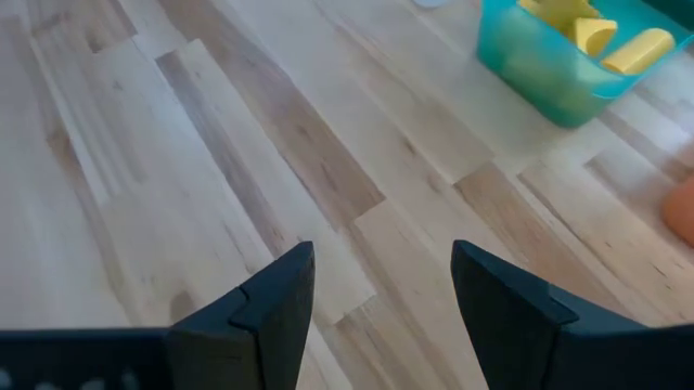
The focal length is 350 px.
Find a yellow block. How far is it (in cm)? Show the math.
Location: (648, 47)
Endpoints: (630, 40), (649, 67)
Span in the image = sqrt((649 - 630)^2 + (67 - 40)^2) = 33 px
True span: about 2.6 cm
Distance from the camera = focal length * true span / span in the image = 350 * 2.6 / 33 = 27.6 cm
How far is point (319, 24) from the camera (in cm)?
32.8
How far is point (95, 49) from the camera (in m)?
0.320
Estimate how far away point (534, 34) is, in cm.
23.9
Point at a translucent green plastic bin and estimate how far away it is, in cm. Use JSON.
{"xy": [560, 79], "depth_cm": 24.4}
